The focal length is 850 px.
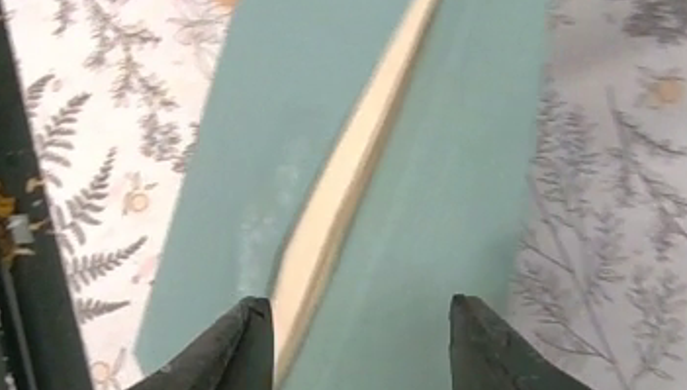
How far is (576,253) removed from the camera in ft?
1.140

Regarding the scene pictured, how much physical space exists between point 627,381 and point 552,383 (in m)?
0.254

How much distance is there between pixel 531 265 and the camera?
1.142 ft

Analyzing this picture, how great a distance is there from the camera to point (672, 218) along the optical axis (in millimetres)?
348

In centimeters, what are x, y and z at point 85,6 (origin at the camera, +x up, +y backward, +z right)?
(8.6, -39.2, -11.8)

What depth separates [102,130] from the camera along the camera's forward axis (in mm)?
377

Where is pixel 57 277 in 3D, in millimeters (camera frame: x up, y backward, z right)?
(-36, -368, -123)

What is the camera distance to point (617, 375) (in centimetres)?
33.5

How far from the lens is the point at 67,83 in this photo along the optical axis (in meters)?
0.384

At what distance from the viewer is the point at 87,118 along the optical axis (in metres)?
0.379

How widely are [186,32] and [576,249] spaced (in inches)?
7.72

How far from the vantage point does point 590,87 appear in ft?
1.194

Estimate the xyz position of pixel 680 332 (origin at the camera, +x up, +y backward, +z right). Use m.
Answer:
(-0.055, -0.337, 0.136)

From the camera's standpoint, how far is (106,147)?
1.231ft
